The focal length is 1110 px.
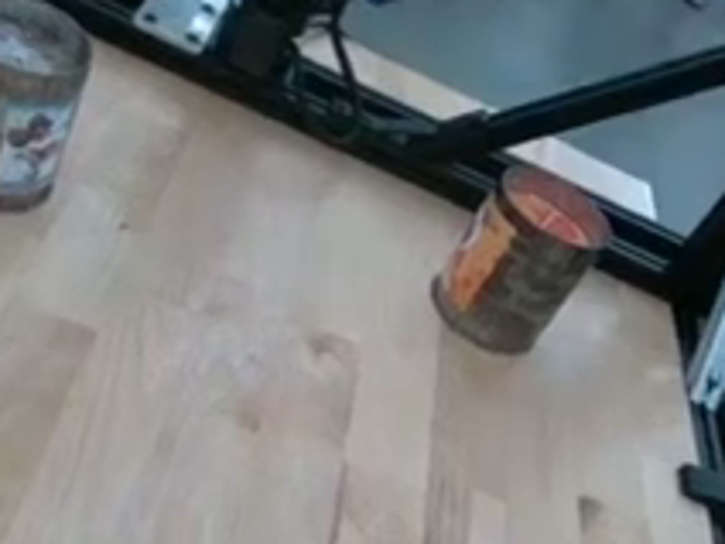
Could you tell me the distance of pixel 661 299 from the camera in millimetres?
852

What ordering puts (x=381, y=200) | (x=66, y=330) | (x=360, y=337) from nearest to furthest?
(x=66, y=330), (x=360, y=337), (x=381, y=200)

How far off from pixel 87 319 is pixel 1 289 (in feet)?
0.148

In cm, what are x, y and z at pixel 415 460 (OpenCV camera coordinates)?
(2.8, 10.1, 59.0)

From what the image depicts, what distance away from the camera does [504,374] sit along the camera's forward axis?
690 millimetres

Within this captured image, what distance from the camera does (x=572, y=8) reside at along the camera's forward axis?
3.814 m

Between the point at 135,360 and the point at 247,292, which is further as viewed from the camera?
the point at 247,292

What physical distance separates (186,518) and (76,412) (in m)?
0.073

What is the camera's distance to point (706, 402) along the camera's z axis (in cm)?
76.4

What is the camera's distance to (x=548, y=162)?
0.928m

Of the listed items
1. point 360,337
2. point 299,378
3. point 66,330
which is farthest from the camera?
point 360,337

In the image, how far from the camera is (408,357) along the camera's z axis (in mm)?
659

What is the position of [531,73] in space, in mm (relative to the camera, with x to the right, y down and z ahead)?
(465, -544, 3265)

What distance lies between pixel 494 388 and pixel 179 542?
256mm

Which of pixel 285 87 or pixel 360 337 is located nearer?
pixel 360 337

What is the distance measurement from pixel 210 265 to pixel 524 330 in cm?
19.9

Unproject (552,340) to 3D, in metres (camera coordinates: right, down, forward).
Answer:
(0.123, 0.047, 0.742)

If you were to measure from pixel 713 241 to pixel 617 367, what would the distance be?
14.2cm

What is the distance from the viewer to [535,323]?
2.282 ft

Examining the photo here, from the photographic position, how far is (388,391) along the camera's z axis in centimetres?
62.3

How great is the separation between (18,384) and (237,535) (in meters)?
0.125

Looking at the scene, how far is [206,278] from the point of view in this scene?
0.630 meters

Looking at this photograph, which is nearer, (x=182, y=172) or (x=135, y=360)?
(x=135, y=360)
